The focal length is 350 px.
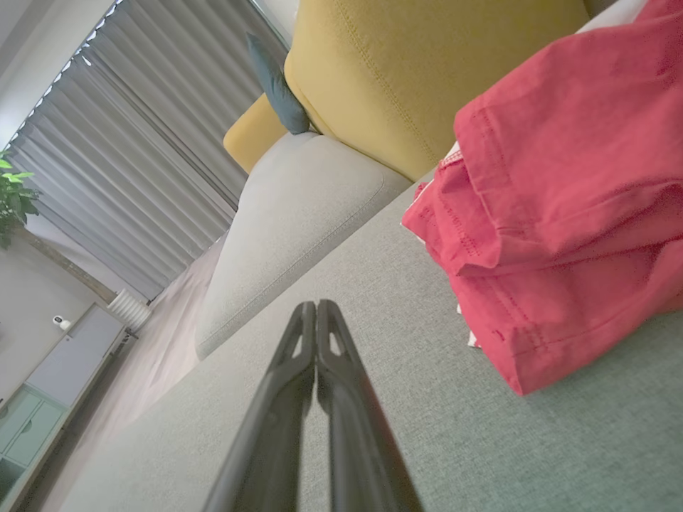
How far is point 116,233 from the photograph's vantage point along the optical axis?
11.920 feet

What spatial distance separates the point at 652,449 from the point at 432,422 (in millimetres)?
88

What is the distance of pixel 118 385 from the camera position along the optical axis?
2.279m

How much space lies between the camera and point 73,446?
6.331 feet

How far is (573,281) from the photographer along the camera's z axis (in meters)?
0.163

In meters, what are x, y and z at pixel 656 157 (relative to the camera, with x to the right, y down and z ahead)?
(0.125, -0.039, 0.148)

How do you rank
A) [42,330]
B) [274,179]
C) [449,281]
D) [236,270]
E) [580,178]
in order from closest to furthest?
[580,178] → [449,281] → [236,270] → [274,179] → [42,330]

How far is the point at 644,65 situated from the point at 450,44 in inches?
14.53

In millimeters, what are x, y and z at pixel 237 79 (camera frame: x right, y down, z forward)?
(-979, -1656, 3341)

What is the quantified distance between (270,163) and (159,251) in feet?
8.505

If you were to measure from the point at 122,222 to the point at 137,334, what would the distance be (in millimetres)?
1298

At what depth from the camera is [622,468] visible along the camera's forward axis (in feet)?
0.421

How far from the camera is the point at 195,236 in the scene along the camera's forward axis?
3.782 meters

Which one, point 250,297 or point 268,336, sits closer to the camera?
point 268,336

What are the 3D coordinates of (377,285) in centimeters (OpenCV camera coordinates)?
(3.1, 2.6, 30.4)

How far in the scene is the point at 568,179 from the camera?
6.78 inches

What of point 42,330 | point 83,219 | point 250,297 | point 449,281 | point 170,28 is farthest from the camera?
point 83,219

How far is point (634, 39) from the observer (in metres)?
0.175

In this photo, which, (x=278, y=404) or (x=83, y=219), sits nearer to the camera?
(x=278, y=404)

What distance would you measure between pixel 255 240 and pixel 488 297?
0.688 metres

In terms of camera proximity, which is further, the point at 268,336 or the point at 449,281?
the point at 268,336

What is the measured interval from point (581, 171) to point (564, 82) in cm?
5.7

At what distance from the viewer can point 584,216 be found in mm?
155
